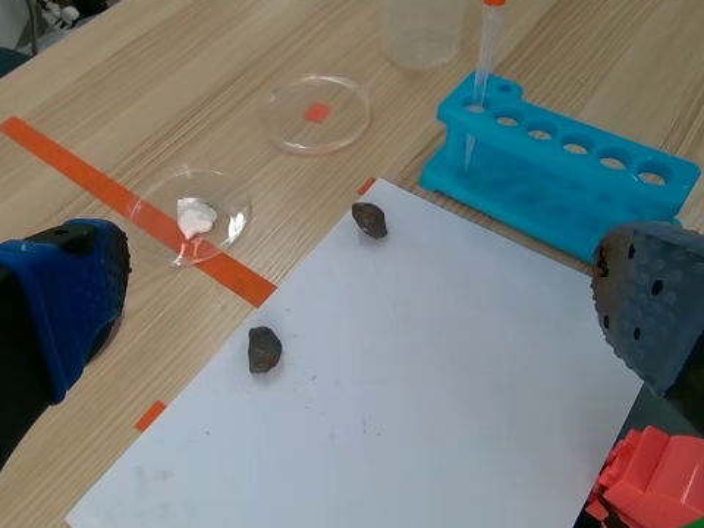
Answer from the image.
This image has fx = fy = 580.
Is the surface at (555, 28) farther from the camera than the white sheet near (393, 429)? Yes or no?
Yes.
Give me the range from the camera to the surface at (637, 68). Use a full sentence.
The distance from the camera to the surface at (637, 68) is 0.488 m.
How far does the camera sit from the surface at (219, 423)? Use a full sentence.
The surface at (219, 423) lies at roughly 0.327 m from the camera.
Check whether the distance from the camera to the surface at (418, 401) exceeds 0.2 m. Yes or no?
Yes.
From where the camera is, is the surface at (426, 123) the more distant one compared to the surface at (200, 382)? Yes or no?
Yes.
